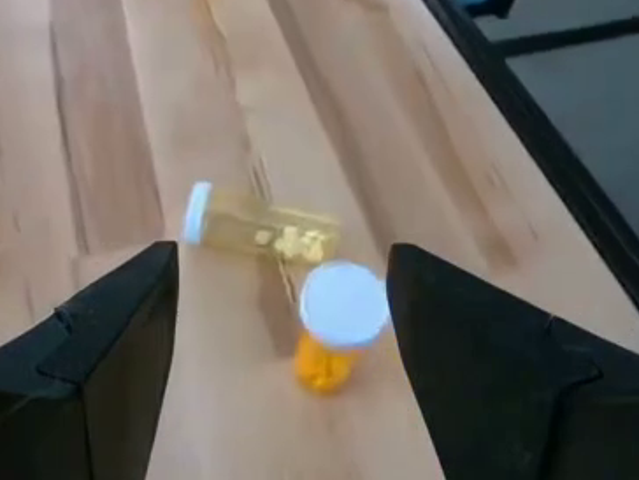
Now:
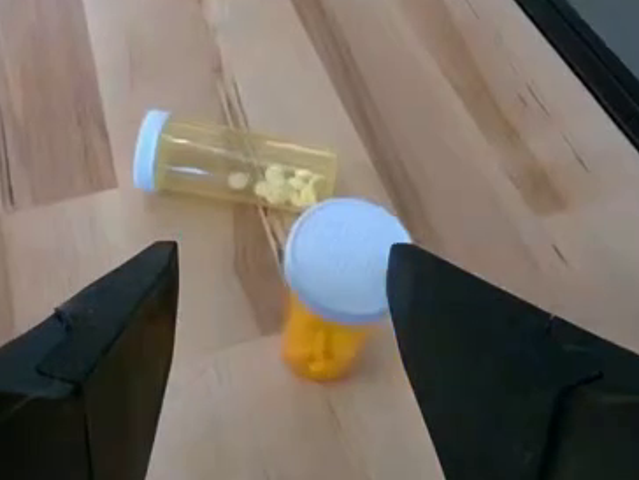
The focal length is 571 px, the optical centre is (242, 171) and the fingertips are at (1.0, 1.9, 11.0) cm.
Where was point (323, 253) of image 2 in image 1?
[326, 299]
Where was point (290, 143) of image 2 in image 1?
[303, 211]
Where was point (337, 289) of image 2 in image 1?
[336, 324]
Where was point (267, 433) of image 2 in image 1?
[279, 433]
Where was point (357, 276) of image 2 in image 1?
[351, 316]
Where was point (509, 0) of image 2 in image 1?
[483, 93]
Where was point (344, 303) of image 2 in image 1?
[342, 333]
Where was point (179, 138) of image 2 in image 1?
[219, 203]
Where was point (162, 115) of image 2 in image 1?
[206, 186]
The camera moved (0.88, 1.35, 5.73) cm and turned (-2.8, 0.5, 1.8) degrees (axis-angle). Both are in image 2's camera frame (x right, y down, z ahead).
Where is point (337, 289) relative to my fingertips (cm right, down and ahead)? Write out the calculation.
In image 1: (336, 324)
Lens distortion: small
Without the rotation = (336, 324) rotated by (2.8, -0.5, -1.8) degrees = (334, 291)
Shift in x = 334 - 337 = -3 px, too small to triangulate
Depth by eye ≈ 11.2 cm
Right of the camera = (x - centre x) · depth / focal length = (337 - 242) · 11.2 / 571 = 1.9 cm
Down from the camera = (y - centre y) · depth / focal length = (289 - 171) · 11.2 / 571 = 2.3 cm
Offset = (right, down, depth) - fingertips = (1.9, 2.3, 11.2) - (1.0, 1.9, 11.0) = (0.9, 0.4, 0.2) cm
If I closed now, would that point be between the fingertips? yes
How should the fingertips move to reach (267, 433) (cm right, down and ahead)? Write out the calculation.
In image 1: (279, 433)
Lens distortion: small
Without the rotation = (279, 433) rotated by (2.8, -0.5, -1.8) degrees = (281, 399)
Shift in y = 399 - 433 = -34 px
Pixels from centre = 399 - 171 = 228 px
Depth = (focal length · move down - pixels from centre · move ahead) / shift = (571 · 1.35 - 228 · 5.73) / (-34) = (770.85 - 1306.44) / (-34) = -535.59 / (-34) = 15.8 cm
Right of the camera = (x - centre x) · depth / focal length = (267 - 242) · 15.8 / 571 = 0.7 cm
Down from the camera = (y - centre y) · depth / focal length = (433 - 171) · 15.8 / 571 = 7.2 cm
Offset = (right, down, depth) - fingertips = (0.7, 7.2, 15.8) - (1.0, 1.9, 11.0) = (-0.3, 5.3, 4.8) cm
If I closed now, would that point be between the fingertips? no
